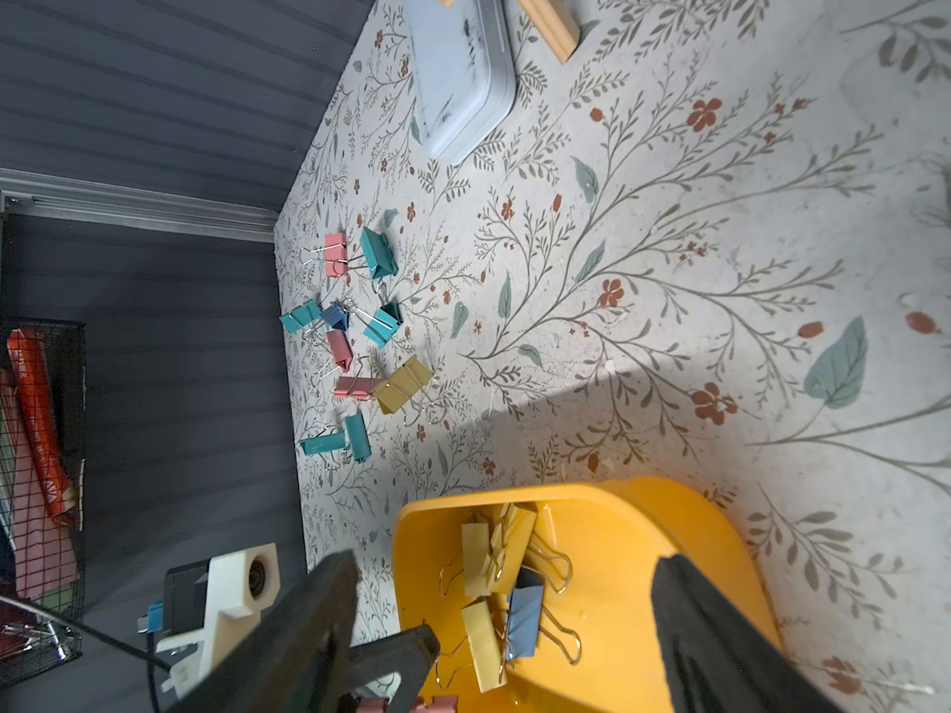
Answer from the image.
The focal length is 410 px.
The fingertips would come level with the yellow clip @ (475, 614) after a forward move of 12cm.
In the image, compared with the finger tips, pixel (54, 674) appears lower.
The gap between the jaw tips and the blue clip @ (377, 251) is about 38cm.
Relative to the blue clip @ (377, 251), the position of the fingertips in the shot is lower.
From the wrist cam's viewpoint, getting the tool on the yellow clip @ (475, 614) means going down.
